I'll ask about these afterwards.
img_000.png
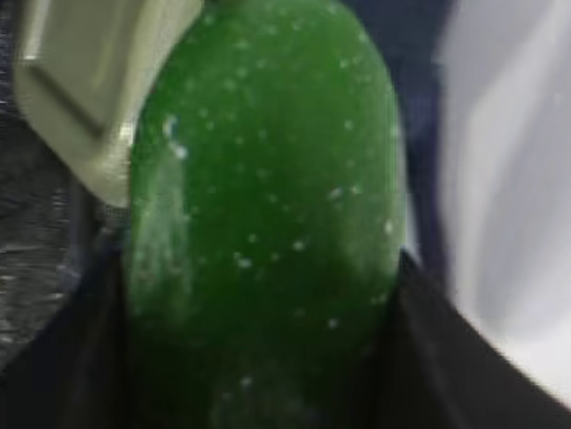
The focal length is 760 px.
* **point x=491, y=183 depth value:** 23.7 centimetres.
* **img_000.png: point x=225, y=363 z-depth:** 9.2 centimetres.
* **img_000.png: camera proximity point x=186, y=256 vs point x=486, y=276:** Point x=186, y=256.
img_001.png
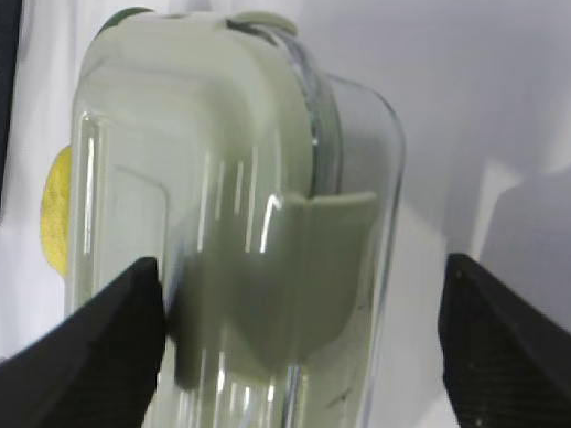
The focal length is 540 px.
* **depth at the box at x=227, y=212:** 10.2 centimetres.
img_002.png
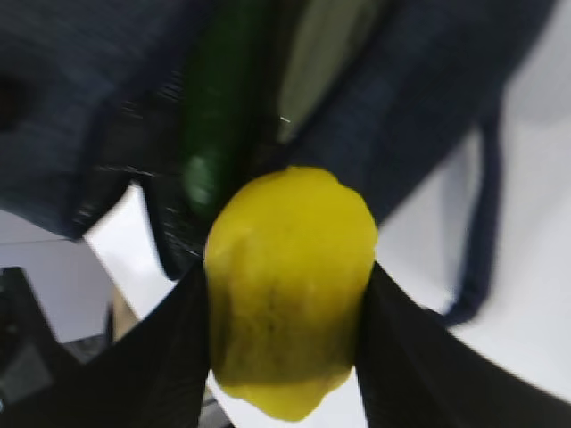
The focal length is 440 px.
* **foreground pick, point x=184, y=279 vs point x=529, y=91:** Point x=184, y=279.
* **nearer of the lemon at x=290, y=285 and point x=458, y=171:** The lemon at x=290, y=285.
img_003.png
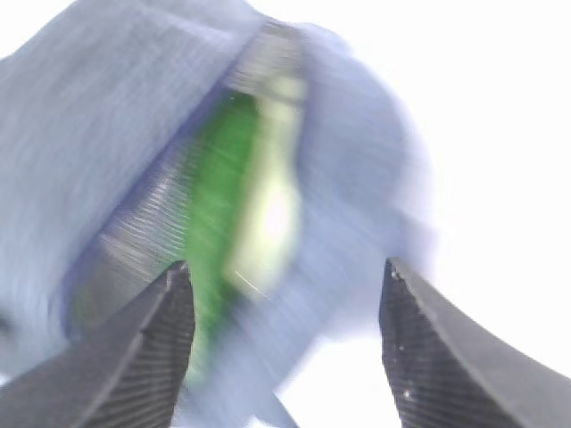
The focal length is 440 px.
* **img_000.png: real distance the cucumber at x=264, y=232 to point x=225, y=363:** 1.7 centimetres.
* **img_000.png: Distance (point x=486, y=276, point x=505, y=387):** 16.3 centimetres.
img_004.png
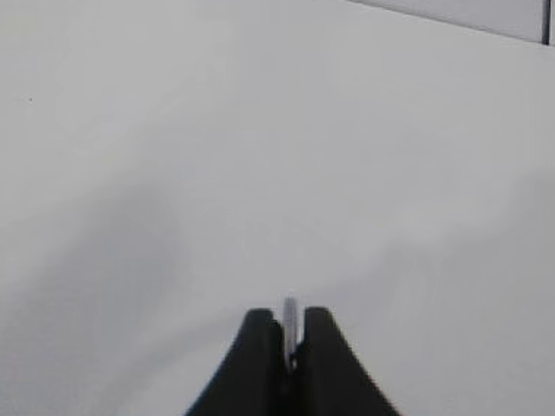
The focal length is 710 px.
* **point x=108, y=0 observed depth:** 51.4 centimetres.
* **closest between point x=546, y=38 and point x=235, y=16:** Point x=546, y=38.
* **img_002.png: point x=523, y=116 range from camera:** 21.1 centimetres.
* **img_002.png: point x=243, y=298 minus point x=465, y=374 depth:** 3.5 centimetres.
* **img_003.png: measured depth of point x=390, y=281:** 10.7 centimetres.
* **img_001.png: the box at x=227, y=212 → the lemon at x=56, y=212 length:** 16.0 centimetres.
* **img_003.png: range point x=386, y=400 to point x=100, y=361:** 21.8 centimetres.
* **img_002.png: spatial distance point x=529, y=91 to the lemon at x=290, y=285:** 17.2 centimetres.
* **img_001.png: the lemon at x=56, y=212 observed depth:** 23.6 centimetres.
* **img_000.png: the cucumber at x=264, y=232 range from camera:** 8.6 centimetres.
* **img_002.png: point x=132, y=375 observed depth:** 6.8 centimetres.
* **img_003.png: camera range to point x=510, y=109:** 19.9 centimetres.
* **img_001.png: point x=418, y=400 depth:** 14.8 centimetres.
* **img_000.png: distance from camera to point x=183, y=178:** 8.7 centimetres.
